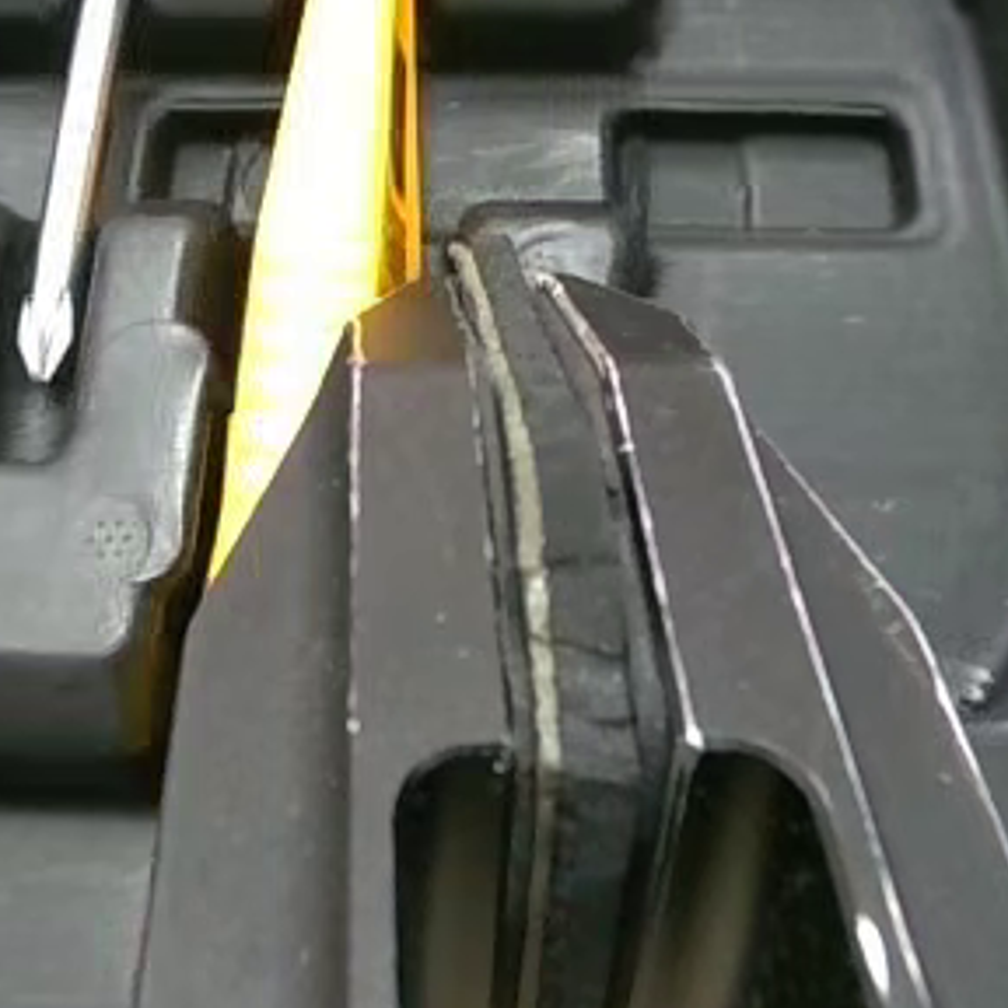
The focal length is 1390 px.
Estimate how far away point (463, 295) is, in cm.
9.4
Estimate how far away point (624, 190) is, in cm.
13.5
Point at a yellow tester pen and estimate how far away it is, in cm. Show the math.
Position in the image: (341, 211)
Endpoints: (279, 133), (417, 154)
Span in the image = √((417 - 279)² + (154 - 133)²) = 140 px
Actual span ≈ 1.2 cm
Distance = focal length · actual span / span in the image = 1390 · 1.2 / 140 = 11.9 cm
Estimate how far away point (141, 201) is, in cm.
13.2
